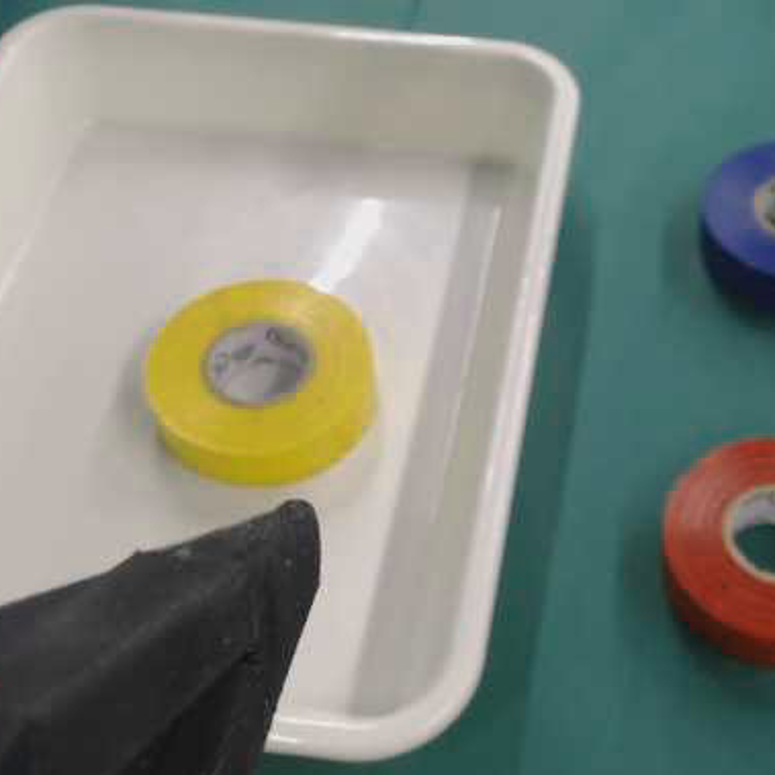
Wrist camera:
<question>what is distance of the case to the camera
(in inches) Just the number.</question>
<answer>19.1</answer>
<question>what is distance of the yellow roll to the camera
(in inches) Just the number.</question>
<answer>16.8</answer>
<question>Would a 7 inches slot accommodate the yellow roll widthwise?</question>
<answer>yes</answer>
